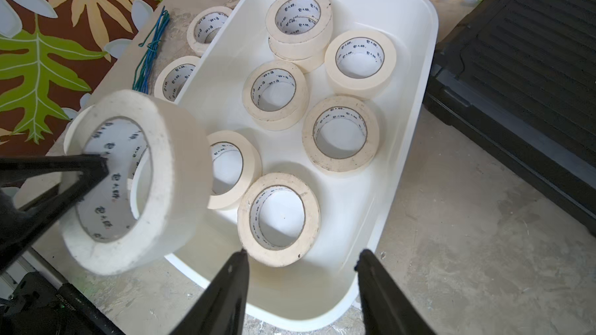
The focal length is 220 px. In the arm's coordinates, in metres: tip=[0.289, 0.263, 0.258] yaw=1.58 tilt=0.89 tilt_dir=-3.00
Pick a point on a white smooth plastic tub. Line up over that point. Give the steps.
White smooth plastic tub: at (300, 295)
Where the gripper would land: (329, 249)
Offset right in the image ≈ -0.035 m
Offset up in the image ≈ -0.047 m
Image right, in the arm's axes = (cos(yaw), sin(yaw)) = (cos(1.58), sin(1.58)) = (-0.009, 1.000)
Image up, in the arm's axes = (-sin(yaw), cos(yaw)) = (-1.000, -0.009)
Move = offset right * image right + offset up * image up = -0.035 * (-0.009, 1.000) + (-0.047) * (-1.000, -0.009) = (0.047, -0.035) m
Target = tip + move = (0.289, 0.263) + (0.047, -0.035) = (0.336, 0.228) m
Length of the move = sqrt(0.047^2 + (-0.035)^2) = 0.059 m
Lined up to begin with (within 0.02 m)? 0.059 >= 0.02, so no
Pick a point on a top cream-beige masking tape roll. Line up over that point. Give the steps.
Top cream-beige masking tape roll: at (300, 20)
Where the gripper would land: (329, 249)
Offset right in the image ≈ -0.038 m
Offset up in the image ≈ 0.376 m
Image right, in the arm's axes = (cos(yaw), sin(yaw)) = (cos(1.58), sin(1.58)) = (-0.009, 1.000)
Image up, in the arm's axes = (-sin(yaw), cos(yaw)) = (-1.000, -0.009)
Move = offset right * image right + offset up * image up = -0.038 * (-0.009, 1.000) + 0.376 * (-1.000, -0.009) = (-0.376, -0.041) m
Target = tip + move = (0.289, 0.263) + (-0.376, -0.041) = (-0.087, 0.222) m
Length of the move = sqrt((-0.376)^2 + (-0.041)^2) = 0.378 m
Lined up to begin with (within 0.02 m)? 0.378 >= 0.02, so no
